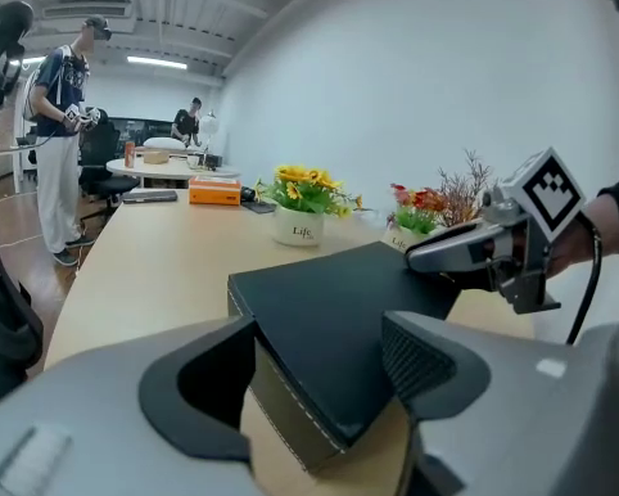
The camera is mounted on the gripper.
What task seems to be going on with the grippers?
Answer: Handling a dark box
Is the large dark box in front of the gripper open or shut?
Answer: The dark box is shut.
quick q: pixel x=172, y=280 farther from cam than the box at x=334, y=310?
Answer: Yes
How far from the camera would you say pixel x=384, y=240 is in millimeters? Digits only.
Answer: 506
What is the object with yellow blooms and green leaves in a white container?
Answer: It is a pot of yellow flowers.
